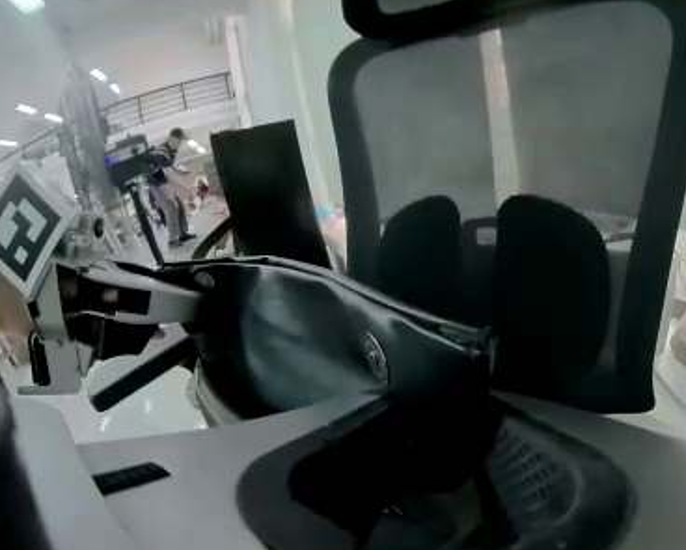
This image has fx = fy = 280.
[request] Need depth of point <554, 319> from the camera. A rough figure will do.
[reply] Roughly 27 cm.
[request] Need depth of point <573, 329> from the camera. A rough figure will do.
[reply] Roughly 25 cm.
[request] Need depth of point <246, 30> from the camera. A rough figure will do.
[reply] Roughly 264 cm.
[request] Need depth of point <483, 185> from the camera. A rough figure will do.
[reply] Roughly 33 cm.
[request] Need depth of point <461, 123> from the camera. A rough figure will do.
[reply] Roughly 34 cm.
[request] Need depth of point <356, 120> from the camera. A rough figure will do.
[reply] Roughly 43 cm.
